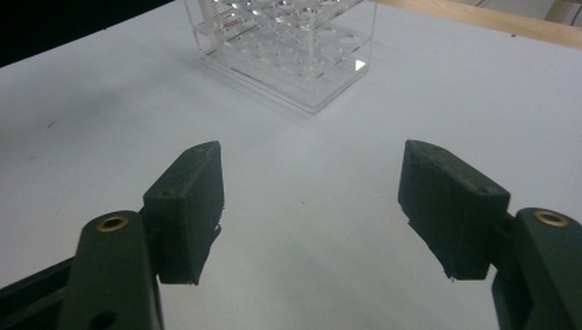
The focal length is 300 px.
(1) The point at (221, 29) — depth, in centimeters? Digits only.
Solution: 26.8
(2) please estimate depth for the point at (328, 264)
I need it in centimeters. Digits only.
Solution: 15.9
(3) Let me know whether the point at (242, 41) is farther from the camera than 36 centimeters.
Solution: No
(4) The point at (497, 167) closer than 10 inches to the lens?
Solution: Yes
